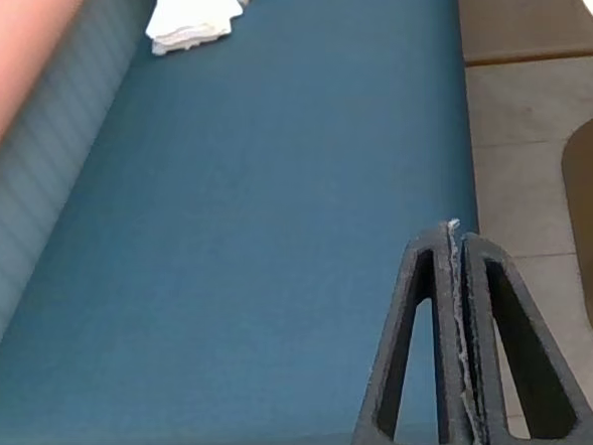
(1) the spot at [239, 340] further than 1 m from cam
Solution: no
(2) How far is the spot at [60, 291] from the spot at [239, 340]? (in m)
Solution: 0.235 m
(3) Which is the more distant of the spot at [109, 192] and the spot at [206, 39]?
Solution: the spot at [206, 39]
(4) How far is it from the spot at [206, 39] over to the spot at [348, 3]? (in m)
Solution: 0.228 m
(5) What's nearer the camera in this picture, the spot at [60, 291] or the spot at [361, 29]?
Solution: the spot at [60, 291]
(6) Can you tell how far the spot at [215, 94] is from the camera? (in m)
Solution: 0.960 m
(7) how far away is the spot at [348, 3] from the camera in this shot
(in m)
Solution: 1.047 m
